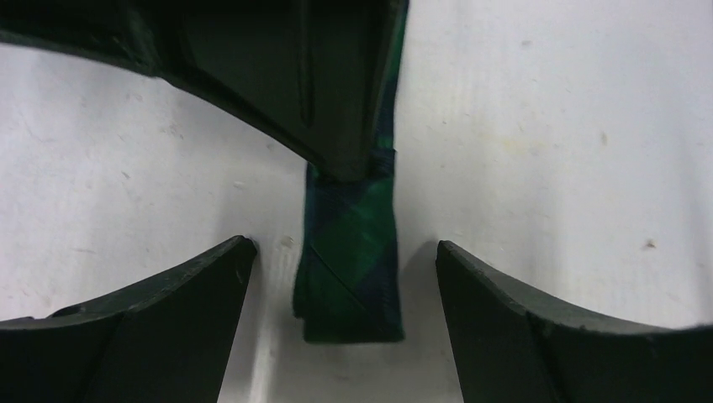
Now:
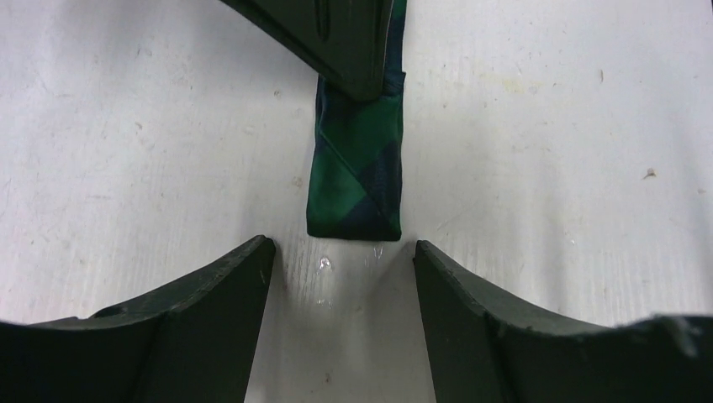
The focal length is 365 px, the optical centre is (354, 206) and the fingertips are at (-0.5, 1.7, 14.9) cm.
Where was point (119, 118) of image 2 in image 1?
[106, 167]
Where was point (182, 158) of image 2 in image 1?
[170, 212]
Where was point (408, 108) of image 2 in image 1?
[403, 170]
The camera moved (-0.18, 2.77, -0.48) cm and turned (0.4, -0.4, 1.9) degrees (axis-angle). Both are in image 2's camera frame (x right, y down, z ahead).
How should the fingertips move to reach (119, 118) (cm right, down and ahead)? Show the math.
Same point in image 1: (106, 167)
Lens distortion: small
Without the rotation = (106, 167) rotated by (-0.4, 0.4, -1.9) degrees = (109, 178)
Shift in y = 178 − 118 = 60 px
Pixels from centre = 178 − 206 = -28 px
Depth = (focal length × move down − pixels from centre × move ahead) ÷ shift = (365 × 2.77 − (-28) × (-0.48)) ÷ 60 = (1011.05 − 13.44) ÷ 60 = 997.61 ÷ 60 = 16.6 cm
Right of the camera = (x − centre x) × depth ÷ focal length = (119 − 354) × 16.6 ÷ 365 = -10.7 cm
Down from the camera = (y − centre y) × depth ÷ focal length = (118 − 206) × 16.6 ÷ 365 = -4.0 cm
Offset = (right, down, depth) − fingertips = (-10.7, -4.0, 16.6) − (-0.5, 1.7, 14.9) = (-10.2, -5.7, 1.7) cm
Between the fingers? no
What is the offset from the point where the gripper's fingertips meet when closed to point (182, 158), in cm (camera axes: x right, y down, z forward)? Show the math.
Same point in image 1: (170, 212)
Lens distortion: small
Without the rotation = (170, 212) rotated by (-0.4, 0.4, -1.9) degrees = (173, 221)
Shift in y = 221 − 158 = 63 px
Pixels from centre = 221 − 206 = 15 px
Depth = (focal length × move down − pixels from centre × move ahead) ÷ shift = (365 × 2.77 − 15 × (-0.48)) ÷ 63 = (1011.05 − (-7.2)) ÷ 63 = 1018.25 ÷ 63 = 16.2 cm
Right of the camera = (x − centre x) × depth ÷ focal length = (182 − 354) × 16.2 ÷ 365 = -7.6 cm
Down from the camera = (y − centre y) × depth ÷ focal length = (158 − 206) × 16.2 ÷ 365 = -2.1 cm
Offset = (right, down, depth) − fingertips = (-7.6, -2.1, 16.2) − (-0.5, 1.7, 14.9) = (-7.1, -3.8, 1.3) cm
Between the fingers? no
